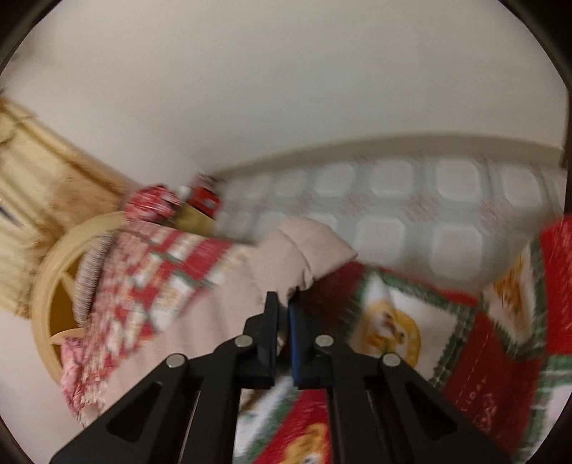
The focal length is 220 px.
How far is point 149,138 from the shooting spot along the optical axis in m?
1.372

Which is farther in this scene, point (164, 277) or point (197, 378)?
point (164, 277)

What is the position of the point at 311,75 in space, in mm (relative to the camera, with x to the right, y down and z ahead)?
(101, -563, 567)

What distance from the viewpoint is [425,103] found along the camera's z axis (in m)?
0.471

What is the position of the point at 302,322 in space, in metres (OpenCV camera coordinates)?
(0.010, 0.035, 0.093)

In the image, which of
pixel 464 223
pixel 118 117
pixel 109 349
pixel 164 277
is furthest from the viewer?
pixel 118 117

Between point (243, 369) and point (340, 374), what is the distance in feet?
0.108

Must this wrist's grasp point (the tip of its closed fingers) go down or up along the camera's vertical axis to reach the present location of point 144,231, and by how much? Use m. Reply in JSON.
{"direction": "up", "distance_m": 0.081}

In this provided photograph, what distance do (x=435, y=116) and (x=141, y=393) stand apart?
2.777 feet

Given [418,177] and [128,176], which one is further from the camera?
[128,176]

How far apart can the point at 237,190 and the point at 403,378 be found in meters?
1.558

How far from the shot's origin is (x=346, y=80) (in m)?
0.538

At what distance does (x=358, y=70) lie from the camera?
0.481m

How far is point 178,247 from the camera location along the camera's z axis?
0.381m

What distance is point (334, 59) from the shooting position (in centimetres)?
47.2

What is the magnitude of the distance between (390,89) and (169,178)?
5.457ft

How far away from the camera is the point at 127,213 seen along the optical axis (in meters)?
1.296

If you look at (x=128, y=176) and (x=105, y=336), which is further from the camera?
(x=128, y=176)

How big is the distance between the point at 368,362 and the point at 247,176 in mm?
1535

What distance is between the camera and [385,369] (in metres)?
0.060

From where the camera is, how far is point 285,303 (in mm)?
114

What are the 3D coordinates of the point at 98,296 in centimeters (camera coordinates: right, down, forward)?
(-109.9, 31.6, 95.7)

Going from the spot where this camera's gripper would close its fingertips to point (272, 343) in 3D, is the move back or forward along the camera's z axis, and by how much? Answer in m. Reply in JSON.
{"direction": "back", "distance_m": 0.049}

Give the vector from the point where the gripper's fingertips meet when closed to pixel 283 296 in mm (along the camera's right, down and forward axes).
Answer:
(0, -8, -12)

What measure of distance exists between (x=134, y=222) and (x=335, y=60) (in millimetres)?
1169

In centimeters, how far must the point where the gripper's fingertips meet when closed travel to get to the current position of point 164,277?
29.6

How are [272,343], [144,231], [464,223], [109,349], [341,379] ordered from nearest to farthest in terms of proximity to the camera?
[341,379], [272,343], [109,349], [464,223], [144,231]
